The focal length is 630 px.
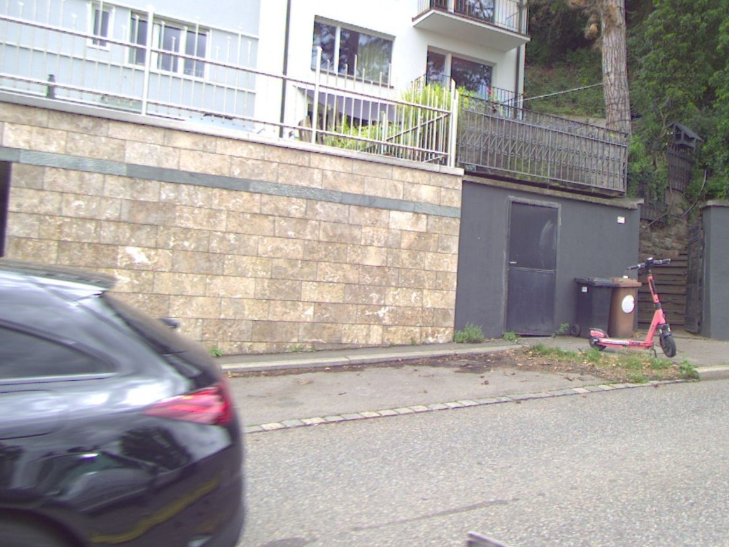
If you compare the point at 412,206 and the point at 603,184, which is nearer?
the point at 412,206

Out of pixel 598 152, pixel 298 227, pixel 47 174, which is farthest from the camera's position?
pixel 598 152

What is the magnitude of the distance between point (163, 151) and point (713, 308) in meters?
8.80

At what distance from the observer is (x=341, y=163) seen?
27.2 feet

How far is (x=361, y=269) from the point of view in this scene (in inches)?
333

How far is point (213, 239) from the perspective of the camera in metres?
7.63

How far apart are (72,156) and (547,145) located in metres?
6.98

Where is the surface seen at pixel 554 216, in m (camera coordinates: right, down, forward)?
(3.01, -0.86, 9.85)

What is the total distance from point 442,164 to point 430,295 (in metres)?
1.82

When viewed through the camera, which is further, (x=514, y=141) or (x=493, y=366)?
(x=514, y=141)

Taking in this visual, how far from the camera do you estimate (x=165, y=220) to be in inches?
289

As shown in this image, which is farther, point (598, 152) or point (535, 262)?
point (598, 152)

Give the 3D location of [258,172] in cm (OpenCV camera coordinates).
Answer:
(-132, -121, 782)

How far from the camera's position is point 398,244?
8676 millimetres

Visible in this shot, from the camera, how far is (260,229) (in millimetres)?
7855

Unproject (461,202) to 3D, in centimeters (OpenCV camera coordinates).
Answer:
(144, -100, 916)

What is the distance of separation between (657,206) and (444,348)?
8.31m

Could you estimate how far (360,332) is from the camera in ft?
27.7

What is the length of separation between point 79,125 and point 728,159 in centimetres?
1157

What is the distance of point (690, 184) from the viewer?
1474 cm

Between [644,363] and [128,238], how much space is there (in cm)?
631

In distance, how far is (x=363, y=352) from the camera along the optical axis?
809cm

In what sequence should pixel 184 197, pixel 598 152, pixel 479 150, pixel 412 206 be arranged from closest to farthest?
pixel 184 197
pixel 412 206
pixel 479 150
pixel 598 152
